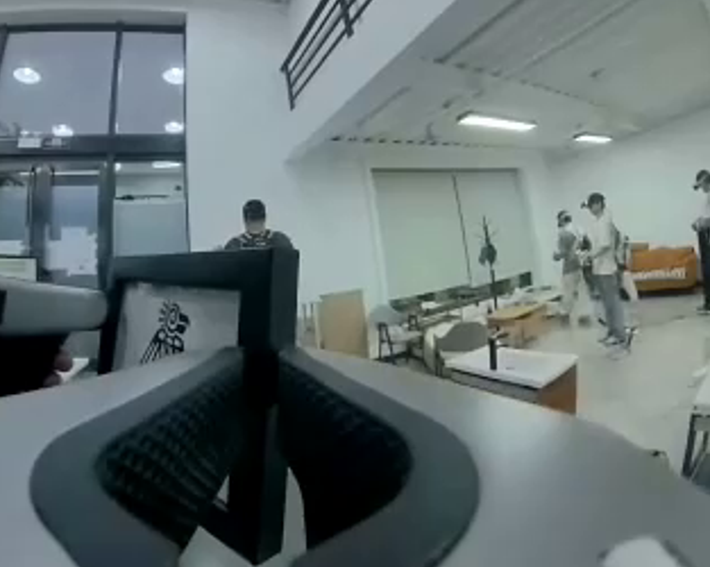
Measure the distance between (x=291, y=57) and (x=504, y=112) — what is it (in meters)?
2.767

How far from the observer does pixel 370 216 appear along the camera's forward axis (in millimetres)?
4570

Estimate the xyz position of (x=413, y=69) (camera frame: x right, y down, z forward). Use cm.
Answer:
(55.4, -164.9, 244.2)

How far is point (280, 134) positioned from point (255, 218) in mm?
1730

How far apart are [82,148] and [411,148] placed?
450.9 centimetres

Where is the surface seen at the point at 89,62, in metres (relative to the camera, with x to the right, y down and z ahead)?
(-3.284, -2.665, 2.842)

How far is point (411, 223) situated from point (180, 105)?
3642 mm

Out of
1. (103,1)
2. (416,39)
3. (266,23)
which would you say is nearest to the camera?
(416,39)

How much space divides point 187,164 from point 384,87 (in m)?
2.370

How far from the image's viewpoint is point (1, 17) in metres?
1.945

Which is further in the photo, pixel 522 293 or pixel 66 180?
pixel 522 293

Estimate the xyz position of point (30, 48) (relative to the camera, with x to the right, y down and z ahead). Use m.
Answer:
(-4.084, -2.810, 2.401)

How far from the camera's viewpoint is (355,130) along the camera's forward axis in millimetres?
3960

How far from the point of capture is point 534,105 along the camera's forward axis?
375.9 centimetres

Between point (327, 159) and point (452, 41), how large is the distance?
7.648ft

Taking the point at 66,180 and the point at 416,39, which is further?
the point at 66,180

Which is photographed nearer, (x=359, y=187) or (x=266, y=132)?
(x=266, y=132)

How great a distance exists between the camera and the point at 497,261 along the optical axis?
6.089 meters

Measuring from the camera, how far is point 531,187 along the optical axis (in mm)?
6198

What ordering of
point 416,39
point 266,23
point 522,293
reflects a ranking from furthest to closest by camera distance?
point 522,293 > point 266,23 > point 416,39

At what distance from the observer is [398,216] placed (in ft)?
16.347

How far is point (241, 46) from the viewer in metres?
3.550

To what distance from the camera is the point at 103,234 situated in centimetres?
319.6
